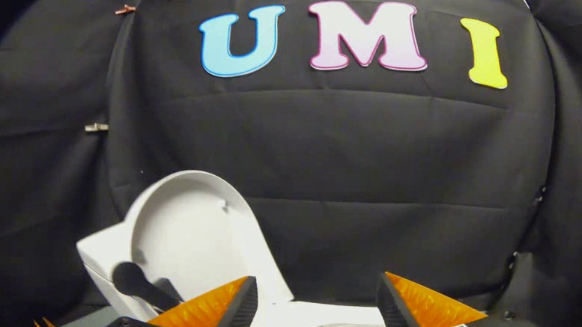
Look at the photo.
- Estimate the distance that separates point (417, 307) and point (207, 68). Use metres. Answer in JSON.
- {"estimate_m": 0.973}
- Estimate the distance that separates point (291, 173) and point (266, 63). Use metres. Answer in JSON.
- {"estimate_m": 0.452}
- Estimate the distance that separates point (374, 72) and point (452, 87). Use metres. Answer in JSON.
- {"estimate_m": 0.278}
